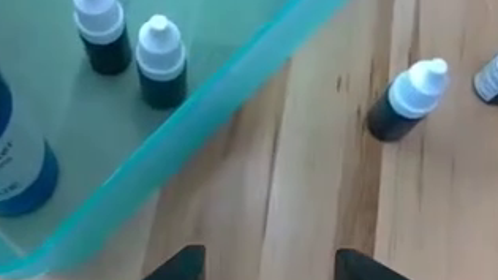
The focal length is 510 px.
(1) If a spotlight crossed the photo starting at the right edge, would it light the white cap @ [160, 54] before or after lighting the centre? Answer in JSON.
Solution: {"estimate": "after"}
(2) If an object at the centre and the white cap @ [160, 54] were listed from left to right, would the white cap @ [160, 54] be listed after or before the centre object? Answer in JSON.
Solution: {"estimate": "before"}
